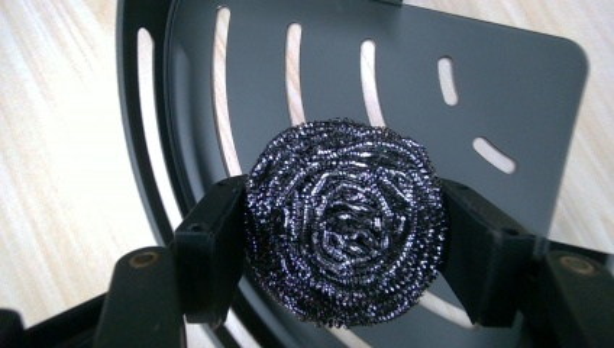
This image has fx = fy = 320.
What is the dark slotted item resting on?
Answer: A pale surface with a wood-grain pattern.
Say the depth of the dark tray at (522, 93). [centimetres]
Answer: Depth: 15.8 centimeters.
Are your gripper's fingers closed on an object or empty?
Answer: They are closed on an object, with one finger against each side of it.
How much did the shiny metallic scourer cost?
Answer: I can't tell its price from the photo.
